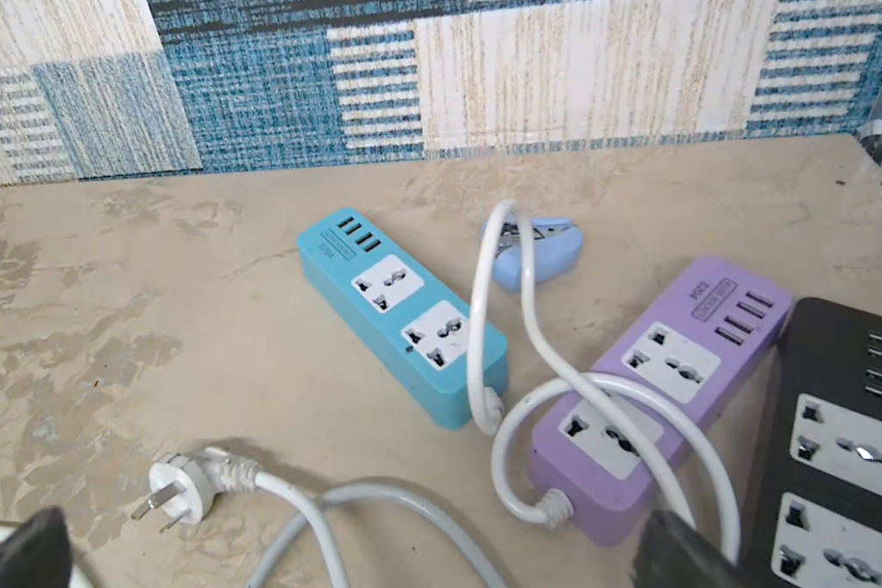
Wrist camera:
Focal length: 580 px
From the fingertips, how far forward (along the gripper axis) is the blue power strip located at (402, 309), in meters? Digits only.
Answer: 0.22
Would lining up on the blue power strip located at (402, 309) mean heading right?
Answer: yep
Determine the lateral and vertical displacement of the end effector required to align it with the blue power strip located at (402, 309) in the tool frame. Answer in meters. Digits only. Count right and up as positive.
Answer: 0.02, -0.11
